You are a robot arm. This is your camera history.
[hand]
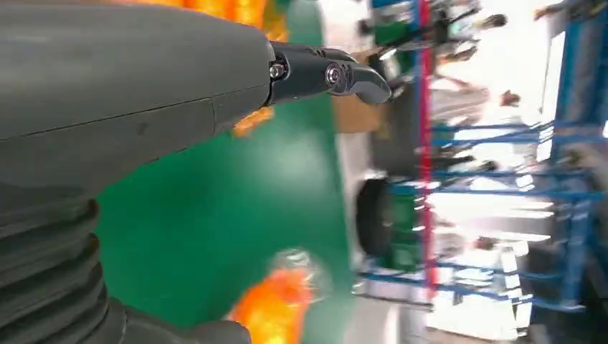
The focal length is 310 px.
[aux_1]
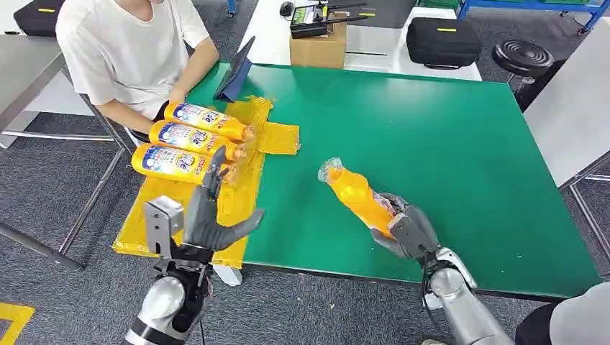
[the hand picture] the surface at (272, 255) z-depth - 63.2cm
